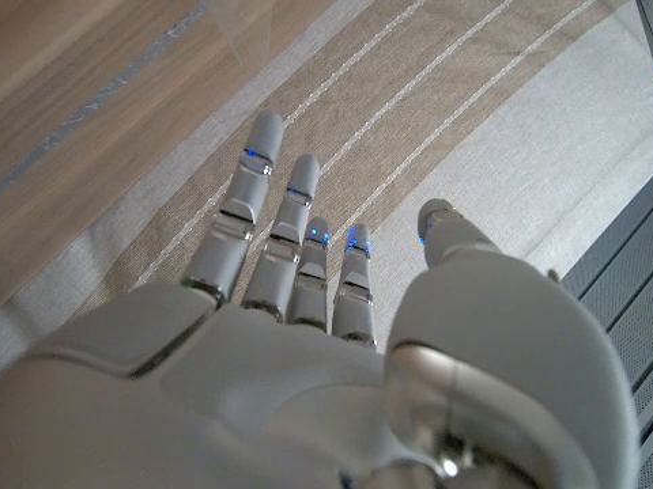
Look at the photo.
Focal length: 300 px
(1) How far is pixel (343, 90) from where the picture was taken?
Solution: It's about 0.612m away.
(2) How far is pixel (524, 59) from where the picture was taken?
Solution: It's about 0.689m away.
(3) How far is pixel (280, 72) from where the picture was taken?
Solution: It's about 0.585m away.
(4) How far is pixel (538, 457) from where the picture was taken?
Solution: It's about 0.042m away.
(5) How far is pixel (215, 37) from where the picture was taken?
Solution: It's about 0.379m away.
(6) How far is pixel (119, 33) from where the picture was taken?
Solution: It's about 0.263m away.
